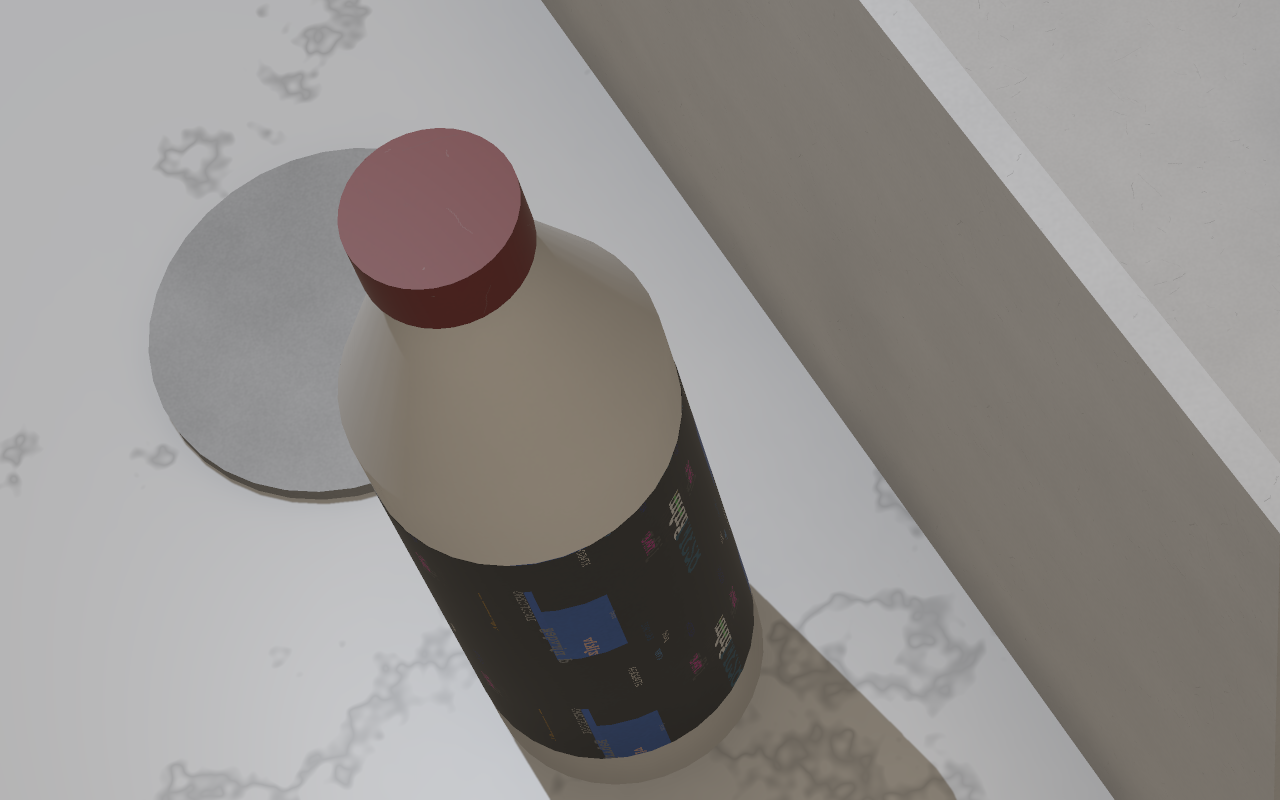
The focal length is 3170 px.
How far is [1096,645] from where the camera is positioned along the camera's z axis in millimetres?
566

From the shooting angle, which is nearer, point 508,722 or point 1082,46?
point 508,722

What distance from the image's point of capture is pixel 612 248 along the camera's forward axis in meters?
0.71

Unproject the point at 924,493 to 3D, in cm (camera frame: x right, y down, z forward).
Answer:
(5.8, 1.9, 64.1)

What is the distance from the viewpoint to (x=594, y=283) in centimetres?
53.7

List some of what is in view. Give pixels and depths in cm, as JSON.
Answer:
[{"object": "bottle", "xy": [542, 465], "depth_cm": 53.5}]

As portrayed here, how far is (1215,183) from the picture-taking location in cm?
69.1

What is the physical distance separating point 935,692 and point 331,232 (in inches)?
7.04

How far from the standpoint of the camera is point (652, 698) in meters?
0.62

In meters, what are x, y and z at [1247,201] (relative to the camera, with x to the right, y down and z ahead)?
(0.132, -0.043, 0.688)

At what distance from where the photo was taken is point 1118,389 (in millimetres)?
452

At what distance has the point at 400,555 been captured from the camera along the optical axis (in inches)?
27.01

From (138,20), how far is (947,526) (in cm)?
25.2

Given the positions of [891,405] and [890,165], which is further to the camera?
[891,405]

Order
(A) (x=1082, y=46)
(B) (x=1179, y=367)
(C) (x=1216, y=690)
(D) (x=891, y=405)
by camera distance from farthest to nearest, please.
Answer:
1. (A) (x=1082, y=46)
2. (D) (x=891, y=405)
3. (C) (x=1216, y=690)
4. (B) (x=1179, y=367)

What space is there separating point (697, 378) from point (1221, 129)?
12.8 centimetres

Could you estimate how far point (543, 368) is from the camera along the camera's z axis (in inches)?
20.69

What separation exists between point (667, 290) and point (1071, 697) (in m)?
0.14
